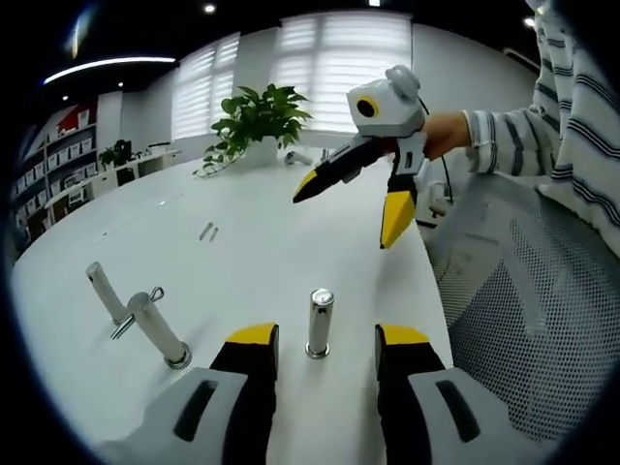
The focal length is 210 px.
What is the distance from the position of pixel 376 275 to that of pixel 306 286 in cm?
8.4

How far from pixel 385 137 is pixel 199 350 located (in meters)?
0.283

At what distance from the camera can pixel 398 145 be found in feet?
0.634

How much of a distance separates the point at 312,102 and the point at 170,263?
8.097 feet

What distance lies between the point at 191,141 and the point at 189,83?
115.5 centimetres

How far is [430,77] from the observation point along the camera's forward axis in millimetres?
1544

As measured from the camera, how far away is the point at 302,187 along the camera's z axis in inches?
10.14

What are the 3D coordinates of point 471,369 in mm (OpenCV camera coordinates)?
(143, 129, 129)

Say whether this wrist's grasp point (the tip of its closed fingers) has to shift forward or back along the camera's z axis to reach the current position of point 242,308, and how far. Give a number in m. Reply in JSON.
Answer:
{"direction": "forward", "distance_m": 0.058}

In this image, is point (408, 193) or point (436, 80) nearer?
point (408, 193)

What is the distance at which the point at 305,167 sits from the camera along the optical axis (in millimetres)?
809

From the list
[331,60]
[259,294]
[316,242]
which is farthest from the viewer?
[331,60]

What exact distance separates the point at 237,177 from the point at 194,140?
315.0 cm

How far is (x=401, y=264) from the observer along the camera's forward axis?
258 mm

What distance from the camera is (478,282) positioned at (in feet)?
0.660

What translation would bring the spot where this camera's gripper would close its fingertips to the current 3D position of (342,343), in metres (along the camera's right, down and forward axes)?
(0.011, 0.029, 0.037)

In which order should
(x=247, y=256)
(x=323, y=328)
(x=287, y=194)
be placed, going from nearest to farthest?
1. (x=323, y=328)
2. (x=247, y=256)
3. (x=287, y=194)

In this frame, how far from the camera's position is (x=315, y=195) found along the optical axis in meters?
0.266

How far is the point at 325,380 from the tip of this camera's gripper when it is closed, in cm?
4.5

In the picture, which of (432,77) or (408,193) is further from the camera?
(432,77)

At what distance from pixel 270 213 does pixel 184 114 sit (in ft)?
12.544

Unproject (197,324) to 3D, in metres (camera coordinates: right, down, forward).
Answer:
(-0.113, 0.078, 0.146)

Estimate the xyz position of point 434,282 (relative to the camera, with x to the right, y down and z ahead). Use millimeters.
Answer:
(138, 57, 228)

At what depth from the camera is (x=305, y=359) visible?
136 mm

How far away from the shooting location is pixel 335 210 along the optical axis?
40.2 centimetres

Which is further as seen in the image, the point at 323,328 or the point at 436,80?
the point at 436,80

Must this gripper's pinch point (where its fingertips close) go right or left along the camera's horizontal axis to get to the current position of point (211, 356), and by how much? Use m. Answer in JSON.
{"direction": "left", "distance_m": 0.091}
